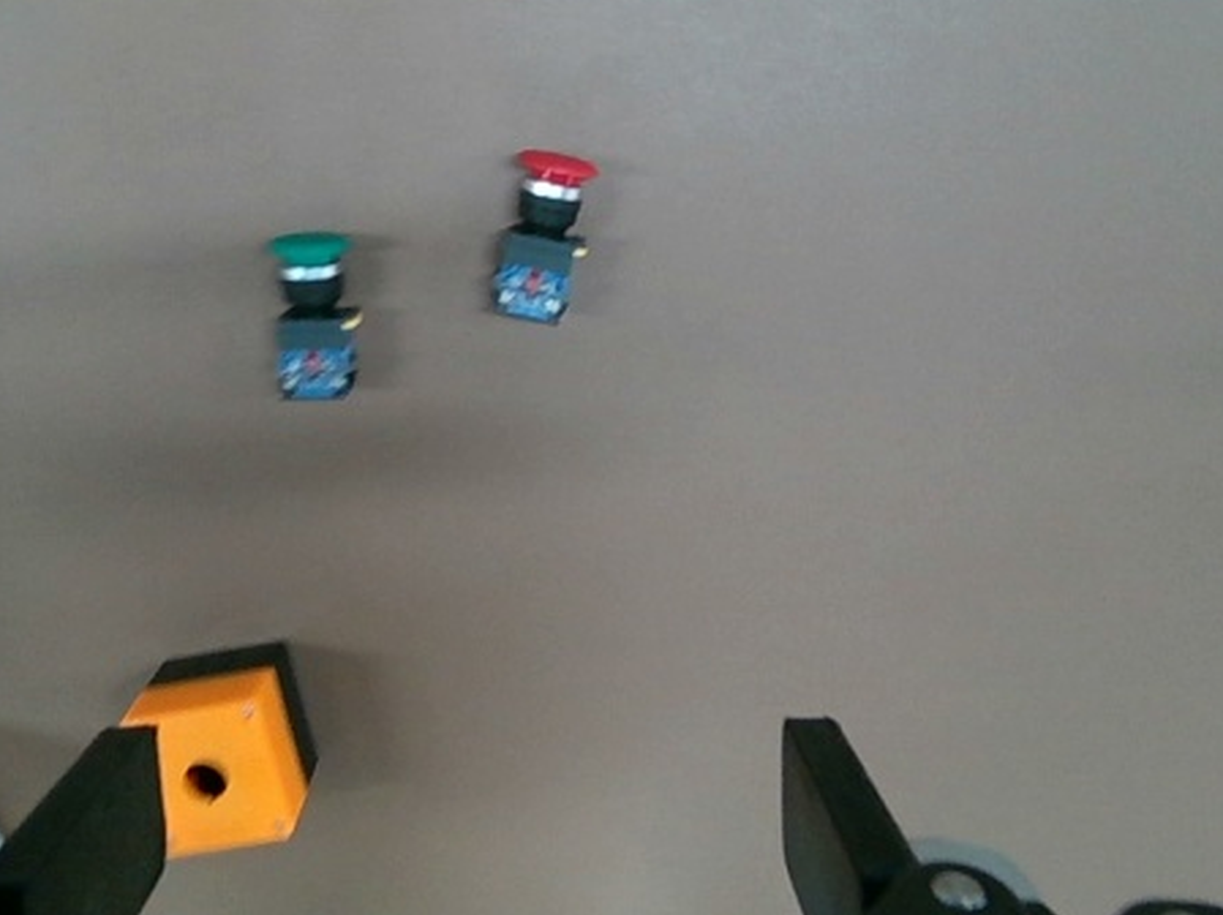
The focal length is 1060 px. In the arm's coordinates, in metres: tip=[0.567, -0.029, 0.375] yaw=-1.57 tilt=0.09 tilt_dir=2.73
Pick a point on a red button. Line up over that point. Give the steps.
Red button: pixel (543, 235)
Going straight down, the gripper lands at: (542, 322)
Error right in the image ≈ 0.001 m
Error up in the image ≈ 0.045 m
Image right, in the arm's axes = (cos(yaw), sin(yaw)) = (cos(-1.57), sin(-1.57)) = (0.001, -1.000)
Image up, in the arm's axes = (-sin(yaw), cos(yaw)) = (1.000, 0.001)
Move = error right × image right + error up × image up = 0.001 × (0.001, -1.000) + 0.045 × (1.000, 0.001) = (0.045, -0.001) m
Goal = tip + move = (0.567, -0.029) + (0.045, -0.001) = (0.612, -0.030) m
Distance to move = √(0.045² + (-0.001)²) = 0.045 m
Already lined up (within 0.02 m)? 0.045 ≥ 0.02, so no
